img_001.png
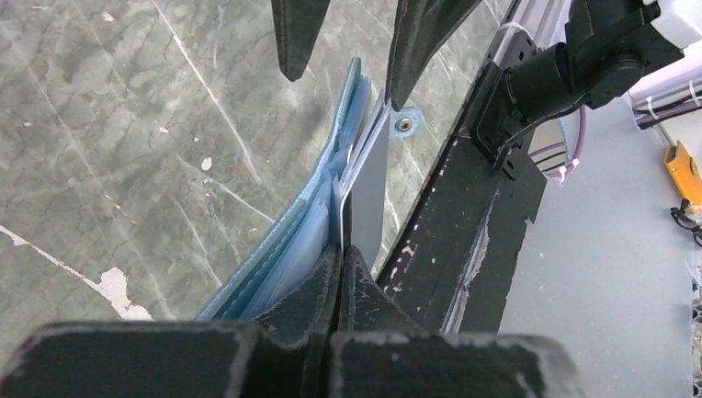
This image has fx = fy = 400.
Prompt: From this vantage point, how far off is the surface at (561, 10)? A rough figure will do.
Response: 22 inches

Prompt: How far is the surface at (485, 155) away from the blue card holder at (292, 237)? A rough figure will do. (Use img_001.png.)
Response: 12 inches

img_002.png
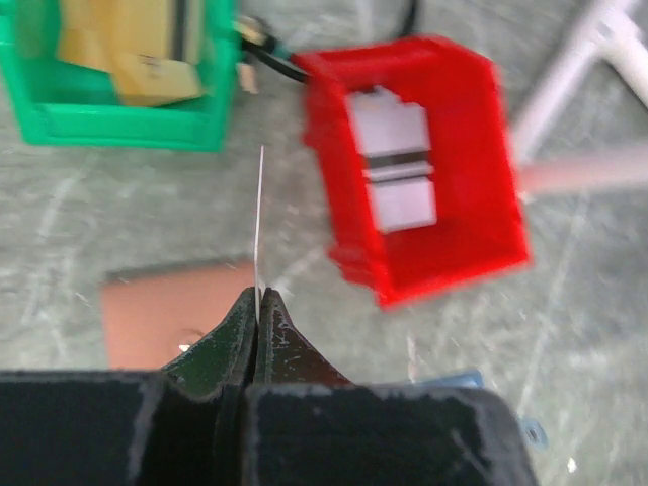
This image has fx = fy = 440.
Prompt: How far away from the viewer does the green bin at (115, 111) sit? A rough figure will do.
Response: 10 inches

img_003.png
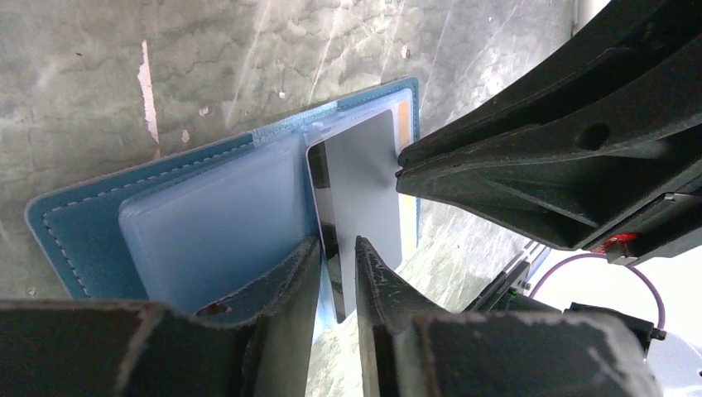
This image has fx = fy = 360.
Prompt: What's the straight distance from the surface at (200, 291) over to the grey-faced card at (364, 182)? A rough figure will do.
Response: 3 inches

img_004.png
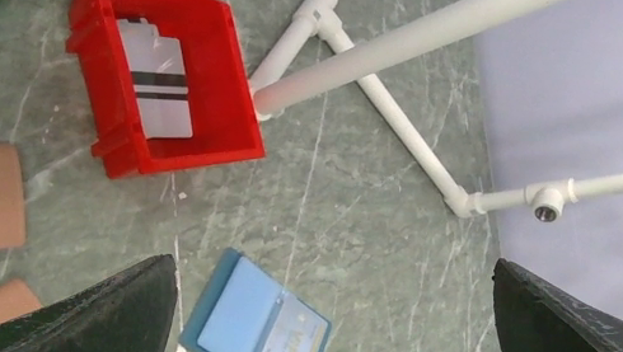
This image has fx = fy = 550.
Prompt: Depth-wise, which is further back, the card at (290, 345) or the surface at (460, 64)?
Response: The surface at (460, 64)

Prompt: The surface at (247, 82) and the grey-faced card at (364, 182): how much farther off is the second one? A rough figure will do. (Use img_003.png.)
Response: 2 inches

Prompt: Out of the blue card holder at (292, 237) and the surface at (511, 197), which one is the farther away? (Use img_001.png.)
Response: The surface at (511, 197)

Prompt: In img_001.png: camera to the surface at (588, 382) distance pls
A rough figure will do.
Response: 15 inches

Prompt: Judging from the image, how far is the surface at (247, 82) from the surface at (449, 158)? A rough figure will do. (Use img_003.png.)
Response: 3 inches

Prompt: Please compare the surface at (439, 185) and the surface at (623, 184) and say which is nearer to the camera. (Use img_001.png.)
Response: The surface at (439, 185)

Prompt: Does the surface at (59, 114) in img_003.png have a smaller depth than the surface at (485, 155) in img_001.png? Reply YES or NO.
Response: YES

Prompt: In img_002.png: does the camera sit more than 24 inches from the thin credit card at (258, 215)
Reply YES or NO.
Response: NO

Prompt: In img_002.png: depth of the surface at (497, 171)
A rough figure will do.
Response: 12 inches

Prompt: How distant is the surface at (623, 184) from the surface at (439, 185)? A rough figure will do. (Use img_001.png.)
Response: 15 inches

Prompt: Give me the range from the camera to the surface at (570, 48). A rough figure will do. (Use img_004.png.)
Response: 35 inches

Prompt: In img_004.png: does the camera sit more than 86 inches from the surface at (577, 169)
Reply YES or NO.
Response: NO

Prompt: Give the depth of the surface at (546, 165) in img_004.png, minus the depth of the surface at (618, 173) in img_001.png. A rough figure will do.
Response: 15 inches

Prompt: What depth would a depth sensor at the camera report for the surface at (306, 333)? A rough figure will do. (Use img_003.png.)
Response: 5 inches

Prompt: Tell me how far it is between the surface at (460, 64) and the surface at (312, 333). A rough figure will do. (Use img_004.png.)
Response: 22 inches

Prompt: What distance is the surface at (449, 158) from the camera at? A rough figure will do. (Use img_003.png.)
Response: 6 inches

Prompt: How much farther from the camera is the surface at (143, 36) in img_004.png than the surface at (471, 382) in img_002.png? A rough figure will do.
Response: 5 inches

